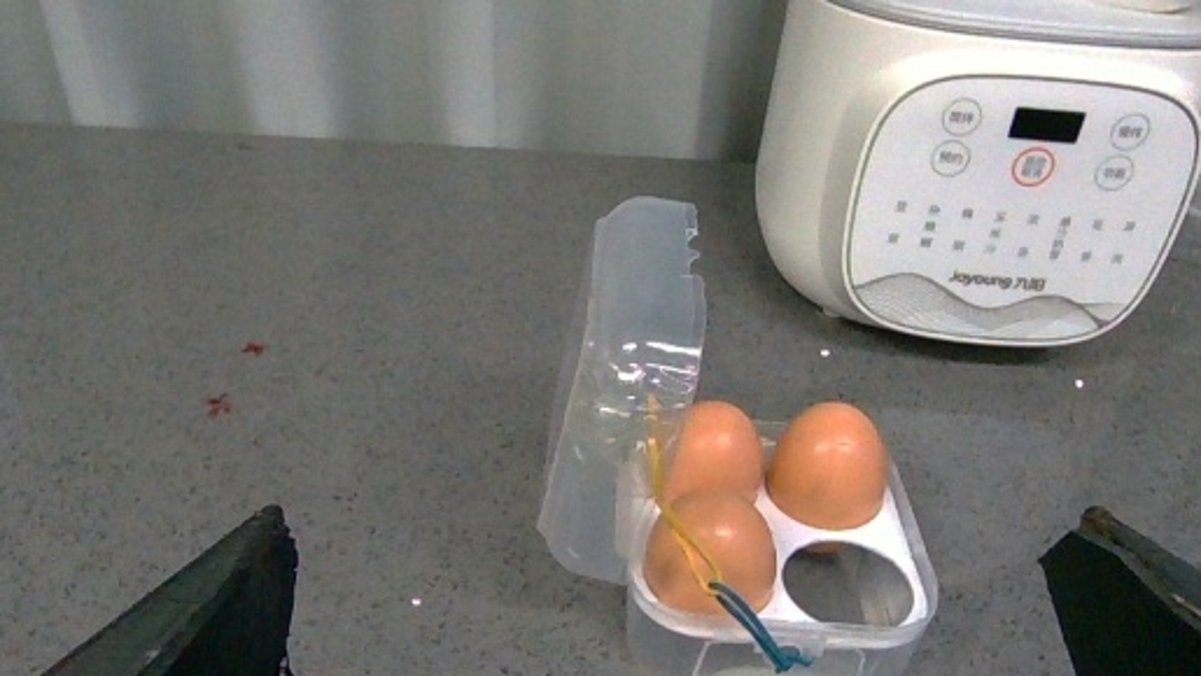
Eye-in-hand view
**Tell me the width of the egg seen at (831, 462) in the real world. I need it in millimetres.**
38 mm.

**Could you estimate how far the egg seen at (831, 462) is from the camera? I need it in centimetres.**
31.7 cm.

